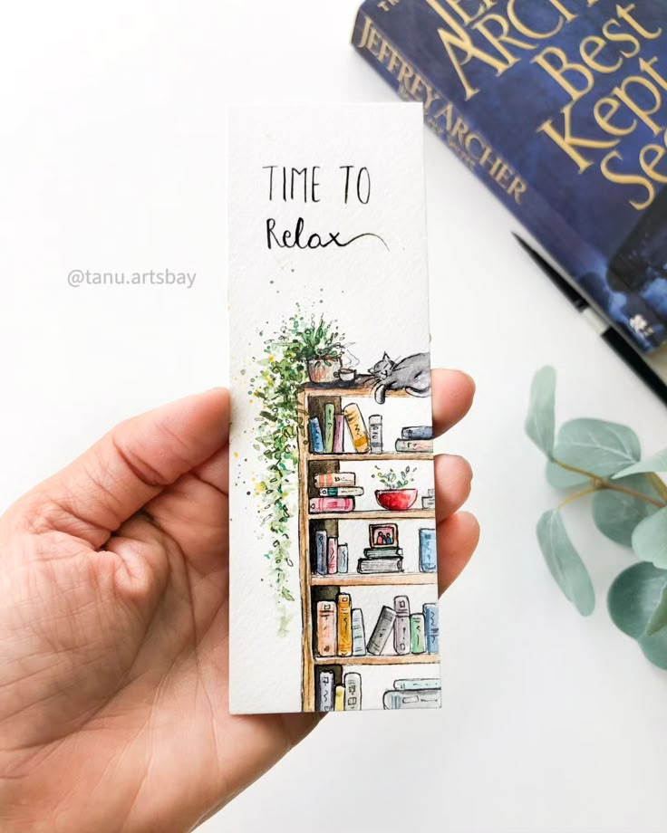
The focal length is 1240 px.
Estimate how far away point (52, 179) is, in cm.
39.1
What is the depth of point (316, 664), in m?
0.302
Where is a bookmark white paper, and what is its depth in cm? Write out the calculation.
Position in the image: (329, 412)
Endpoints: (324, 109), (338, 706)
Size in pixels = sqrt((338 - 324)**2 + (706 - 109)**2) = 597 px
Real size ~ 14.8 cm
Depth = focal length * real size / size in pixels = 1240 * 14.8 / 597 = 30.7 cm
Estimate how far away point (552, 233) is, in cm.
38.1
